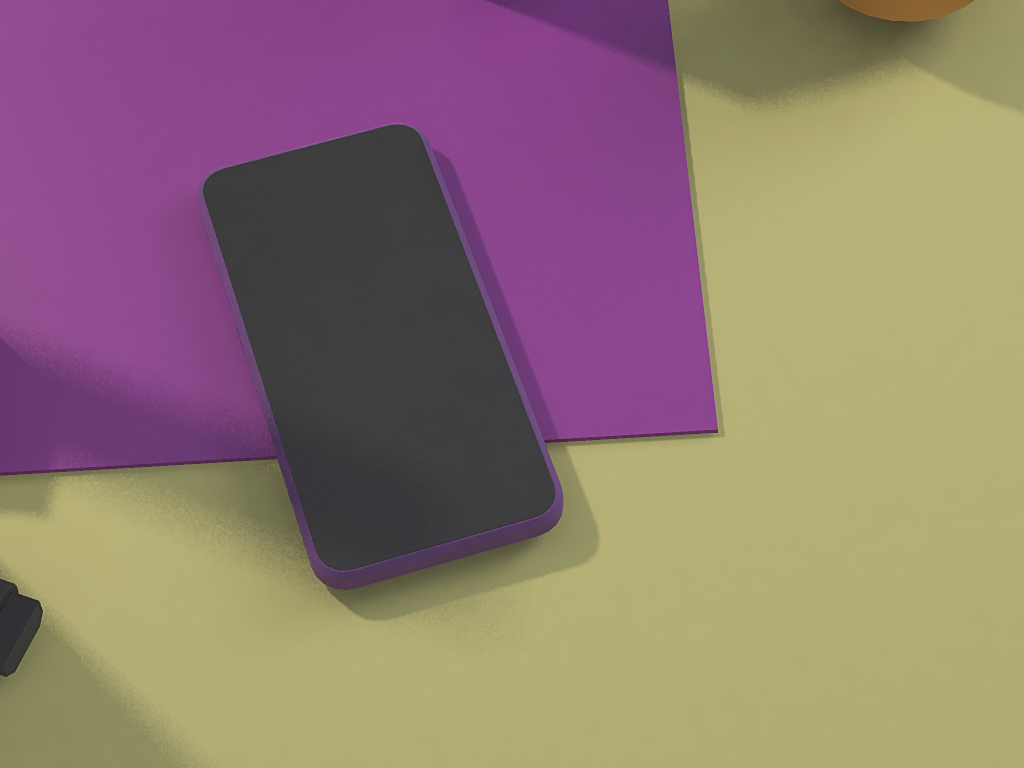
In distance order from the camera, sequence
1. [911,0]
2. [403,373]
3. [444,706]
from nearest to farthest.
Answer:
[444,706], [403,373], [911,0]

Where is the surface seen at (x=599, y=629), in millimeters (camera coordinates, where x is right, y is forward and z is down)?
(22, 666, 63)

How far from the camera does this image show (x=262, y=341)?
0.706 m

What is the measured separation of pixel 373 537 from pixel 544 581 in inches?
1.79

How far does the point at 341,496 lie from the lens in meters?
0.679

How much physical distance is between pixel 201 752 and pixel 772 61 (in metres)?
0.270

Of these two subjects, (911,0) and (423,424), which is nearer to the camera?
(423,424)

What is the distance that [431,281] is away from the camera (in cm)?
71.6

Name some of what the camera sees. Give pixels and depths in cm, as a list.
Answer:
- phone (377, 357): 70.3 cm

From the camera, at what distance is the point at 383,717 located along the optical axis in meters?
0.654

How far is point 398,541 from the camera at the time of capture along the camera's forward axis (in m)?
0.671

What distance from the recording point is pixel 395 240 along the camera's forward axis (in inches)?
28.51

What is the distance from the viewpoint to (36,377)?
71.2 centimetres

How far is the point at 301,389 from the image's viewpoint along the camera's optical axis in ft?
2.288

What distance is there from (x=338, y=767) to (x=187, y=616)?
5.9cm

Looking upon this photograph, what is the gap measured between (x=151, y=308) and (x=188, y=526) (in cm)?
7.1

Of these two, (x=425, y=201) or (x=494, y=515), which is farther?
(x=425, y=201)

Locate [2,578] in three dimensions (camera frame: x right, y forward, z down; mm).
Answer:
(-132, 679, 51)
